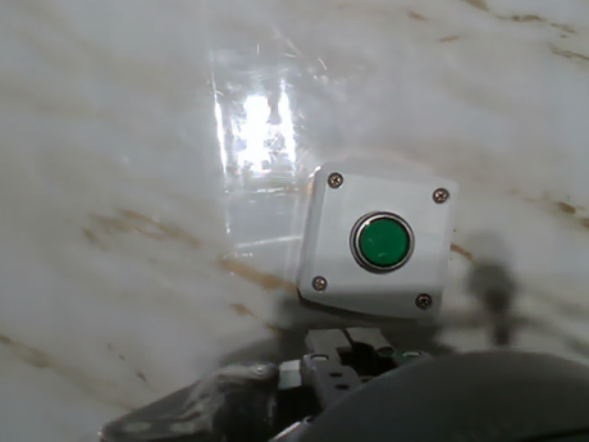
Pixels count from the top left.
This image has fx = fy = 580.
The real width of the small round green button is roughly 2.4 centimeters.
